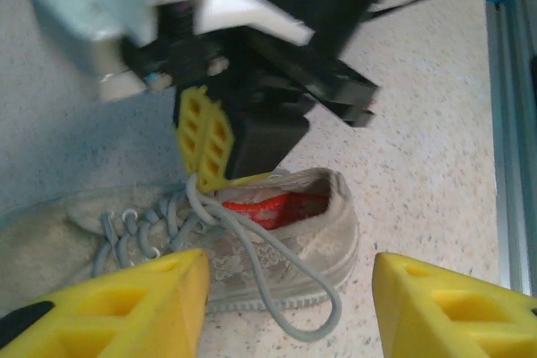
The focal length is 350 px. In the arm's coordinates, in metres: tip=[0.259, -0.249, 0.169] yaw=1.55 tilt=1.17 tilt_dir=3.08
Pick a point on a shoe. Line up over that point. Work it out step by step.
Shoe: at (311, 241)
Spot straight below the gripper: below the image
Offset right in the image ≈ 0.022 m
Offset up in the image ≈ 0.050 m
Image right, in the arm's axes = (cos(yaw), sin(yaw)) = (cos(1.55), sin(1.55)) = (0.021, 1.000)
Image up, in the arm's axes = (-sin(yaw), cos(yaw)) = (-1.000, 0.021)
Move = offset right · image right + offset up · image up = 0.022 · (0.021, 1.000) + 0.050 · (-1.000, 0.021) = (-0.050, 0.023) m
Target = tip + move = (0.259, -0.249) + (-0.050, 0.023) = (0.209, -0.226) m
Distance to move = √((-0.050)² + 0.023²) = 0.055 m
Lined up before the move (within 0.02 m)? 0.055 ≥ 0.02, so no
